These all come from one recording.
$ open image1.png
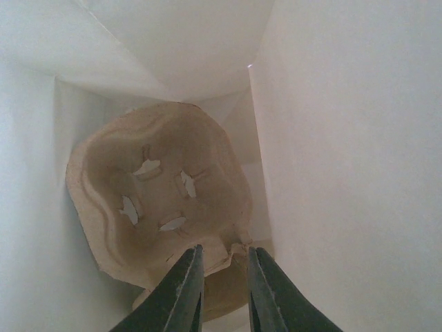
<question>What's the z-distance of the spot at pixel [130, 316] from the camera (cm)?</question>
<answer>5.5</answer>
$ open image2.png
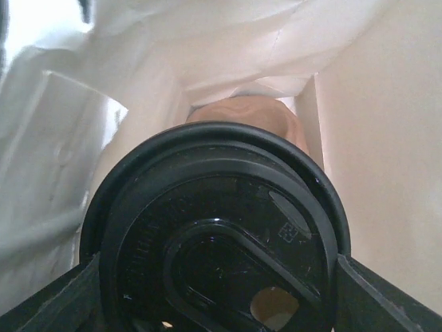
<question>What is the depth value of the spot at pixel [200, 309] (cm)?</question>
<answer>9.2</answer>
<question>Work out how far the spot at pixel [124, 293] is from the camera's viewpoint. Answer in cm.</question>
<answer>9.0</answer>
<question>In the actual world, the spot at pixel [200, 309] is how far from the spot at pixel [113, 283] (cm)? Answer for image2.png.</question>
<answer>2.6</answer>
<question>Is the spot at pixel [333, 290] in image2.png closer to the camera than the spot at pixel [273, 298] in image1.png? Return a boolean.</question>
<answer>False</answer>
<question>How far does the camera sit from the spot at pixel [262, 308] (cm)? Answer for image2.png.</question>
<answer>9.4</answer>
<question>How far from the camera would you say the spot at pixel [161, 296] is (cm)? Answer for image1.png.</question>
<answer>6.2</answer>
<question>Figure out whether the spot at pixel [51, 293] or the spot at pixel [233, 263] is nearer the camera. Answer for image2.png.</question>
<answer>spot at pixel [51, 293]</answer>
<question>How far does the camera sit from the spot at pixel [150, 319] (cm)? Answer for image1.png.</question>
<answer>5.4</answer>
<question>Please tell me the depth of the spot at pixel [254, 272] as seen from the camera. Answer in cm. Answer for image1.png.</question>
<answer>8.1</answer>
